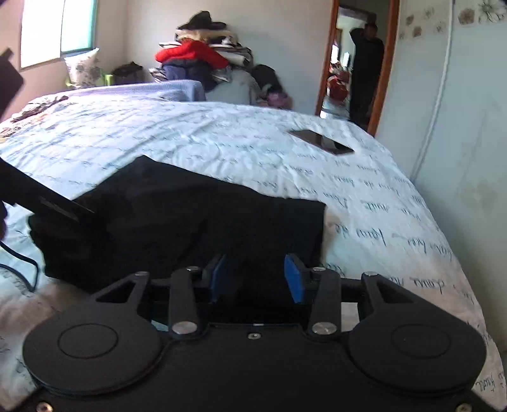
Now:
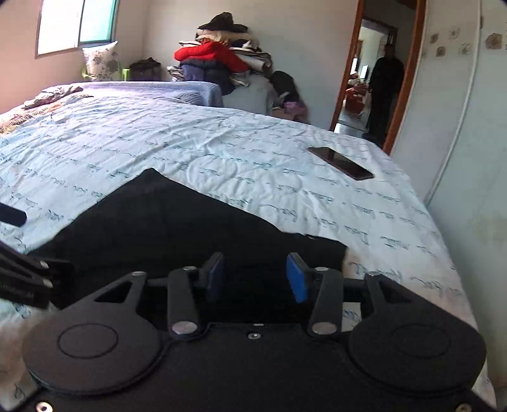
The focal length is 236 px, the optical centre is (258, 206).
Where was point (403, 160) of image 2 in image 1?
[387, 140]
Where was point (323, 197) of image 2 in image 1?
[303, 171]
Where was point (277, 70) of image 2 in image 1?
[258, 64]
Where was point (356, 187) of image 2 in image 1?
[335, 160]
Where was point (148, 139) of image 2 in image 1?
[136, 135]
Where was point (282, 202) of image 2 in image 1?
[264, 177]
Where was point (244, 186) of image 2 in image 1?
[227, 166]
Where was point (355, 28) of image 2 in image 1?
[333, 18]
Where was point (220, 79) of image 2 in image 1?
[202, 76]
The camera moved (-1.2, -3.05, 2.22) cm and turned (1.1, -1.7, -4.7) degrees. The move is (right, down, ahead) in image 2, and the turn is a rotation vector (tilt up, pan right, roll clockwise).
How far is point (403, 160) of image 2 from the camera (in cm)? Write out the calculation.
Match in image 1: (387, 140)
Lens distortion: too large to triangulate
Depth by eye ~ 119.1 cm
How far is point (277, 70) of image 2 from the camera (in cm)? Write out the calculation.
Match in image 1: (258, 64)
Lens distortion: too large to triangulate
Depth by eye ~ 220.3 cm
